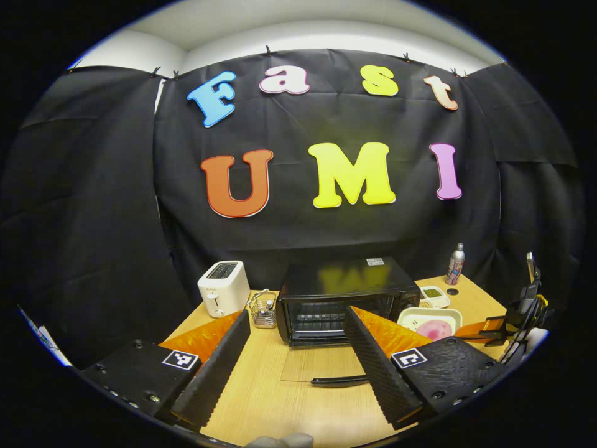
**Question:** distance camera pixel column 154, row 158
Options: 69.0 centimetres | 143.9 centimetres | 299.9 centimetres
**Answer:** 69.0 centimetres

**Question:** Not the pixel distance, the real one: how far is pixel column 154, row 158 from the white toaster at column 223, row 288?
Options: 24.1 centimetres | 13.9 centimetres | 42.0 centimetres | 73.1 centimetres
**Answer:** 73.1 centimetres

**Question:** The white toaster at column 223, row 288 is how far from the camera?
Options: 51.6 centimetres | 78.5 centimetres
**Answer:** 51.6 centimetres

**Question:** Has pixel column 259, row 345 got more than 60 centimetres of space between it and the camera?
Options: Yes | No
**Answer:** No

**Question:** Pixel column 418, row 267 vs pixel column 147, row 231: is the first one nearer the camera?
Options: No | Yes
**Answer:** No

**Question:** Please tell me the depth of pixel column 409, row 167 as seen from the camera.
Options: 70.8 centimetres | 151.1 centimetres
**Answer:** 70.8 centimetres

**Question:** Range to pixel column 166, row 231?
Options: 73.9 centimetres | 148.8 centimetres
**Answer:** 73.9 centimetres

